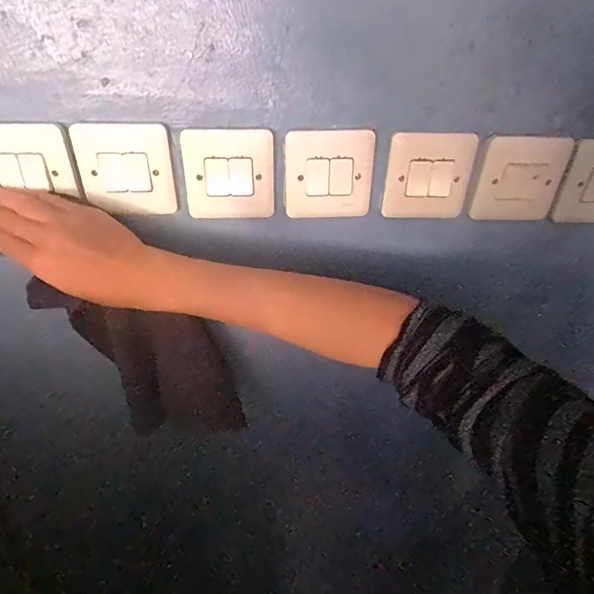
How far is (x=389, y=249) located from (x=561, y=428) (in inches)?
8.97

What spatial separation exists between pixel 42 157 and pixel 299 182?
0.221 m

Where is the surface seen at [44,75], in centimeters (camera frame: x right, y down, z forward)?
(-20.2, -17.7, 34.4)

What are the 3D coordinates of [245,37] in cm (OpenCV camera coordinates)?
(-4.1, -20.6, 34.2)

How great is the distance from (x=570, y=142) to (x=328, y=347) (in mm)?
290

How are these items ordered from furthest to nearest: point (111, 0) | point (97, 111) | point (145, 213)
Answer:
1. point (145, 213)
2. point (97, 111)
3. point (111, 0)

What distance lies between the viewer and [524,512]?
0.296 metres

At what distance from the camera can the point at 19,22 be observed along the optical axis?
0.326 meters

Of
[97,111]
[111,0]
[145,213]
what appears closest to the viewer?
[111,0]

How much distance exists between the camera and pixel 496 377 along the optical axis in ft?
1.009

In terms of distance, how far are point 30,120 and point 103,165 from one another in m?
0.065

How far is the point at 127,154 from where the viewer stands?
370 mm

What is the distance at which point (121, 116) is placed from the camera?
361mm

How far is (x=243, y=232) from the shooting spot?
0.424 metres

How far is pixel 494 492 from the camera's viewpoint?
1.013 feet

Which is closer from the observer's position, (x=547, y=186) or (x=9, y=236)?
(x=9, y=236)

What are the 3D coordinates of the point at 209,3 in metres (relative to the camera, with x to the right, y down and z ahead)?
(-0.067, -0.224, 0.328)

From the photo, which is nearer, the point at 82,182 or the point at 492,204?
the point at 82,182

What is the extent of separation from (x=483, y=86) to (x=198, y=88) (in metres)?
0.255

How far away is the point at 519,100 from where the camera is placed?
378 millimetres

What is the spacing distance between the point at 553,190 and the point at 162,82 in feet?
1.214

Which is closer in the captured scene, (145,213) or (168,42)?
(168,42)

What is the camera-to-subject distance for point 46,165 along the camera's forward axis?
1.216 feet
